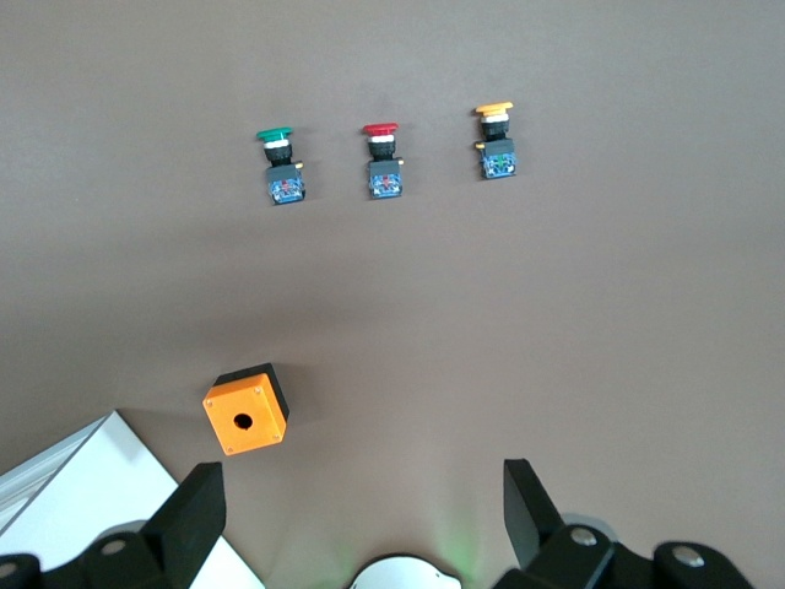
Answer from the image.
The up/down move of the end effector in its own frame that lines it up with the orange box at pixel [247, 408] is 0.11 metres down.
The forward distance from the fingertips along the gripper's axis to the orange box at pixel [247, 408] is 0.37 metres.
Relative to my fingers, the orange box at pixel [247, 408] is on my left.
